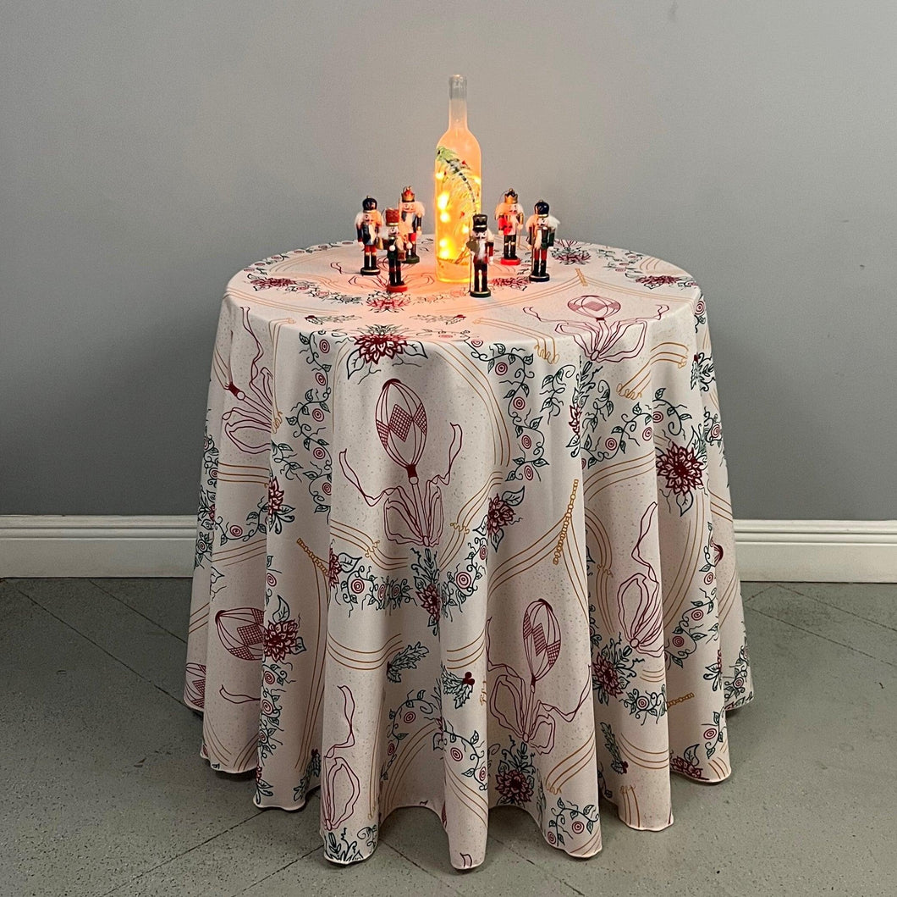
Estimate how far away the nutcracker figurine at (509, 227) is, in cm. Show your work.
Endpoints: (509, 189), (509, 265)
Real size ≈ 11.9 cm
Size in pixels = 265 - 189 = 76 px
Focal length ≈ 1020 px
Depth = focal length * real size / size in pixels = 1020 * 11.9 / 76 = 159.7 cm
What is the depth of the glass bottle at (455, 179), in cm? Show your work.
Endpoints: (458, 75), (458, 283)
Real size ≈ 31.9 cm
Size in pixels = 283 - 75 = 208 px
Depth = focal length * real size / size in pixels = 1020 * 31.9 / 208 = 156.4 cm
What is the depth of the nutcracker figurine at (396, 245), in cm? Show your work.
Endpoints: (391, 207), (397, 292)
Real size ≈ 12.6 cm
Size in pixels = sqrt((397 - 391)^2 + (292 - 207)^2) = 85 px
Depth = focal length * real size / size in pixels = 1020 * 12.6 / 85 = 151.2 cm
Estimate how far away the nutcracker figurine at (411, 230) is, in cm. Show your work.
Endpoints: (410, 186), (415, 264)
Real size ≈ 11.9 cm
Size in pixels = sqrt((415 - 410)^2 + (264 - 186)^2) = 78 px
Depth = focal length * real size / size in pixels = 1020 * 11.9 / 78 = 155.6 cm
